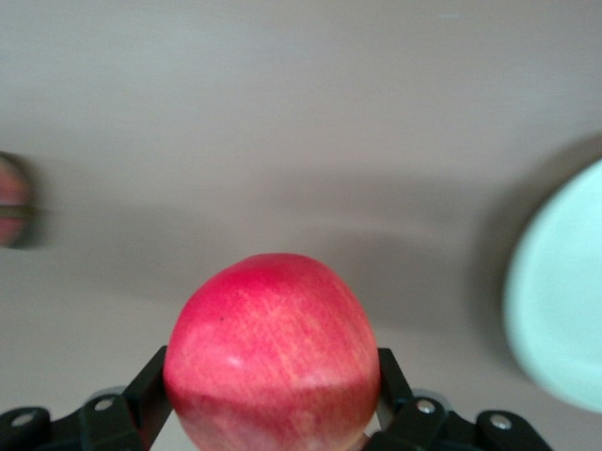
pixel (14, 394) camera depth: 347 mm
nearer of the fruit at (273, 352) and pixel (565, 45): the fruit at (273, 352)
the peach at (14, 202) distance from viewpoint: 270 mm
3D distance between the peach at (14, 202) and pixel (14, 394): 204 mm
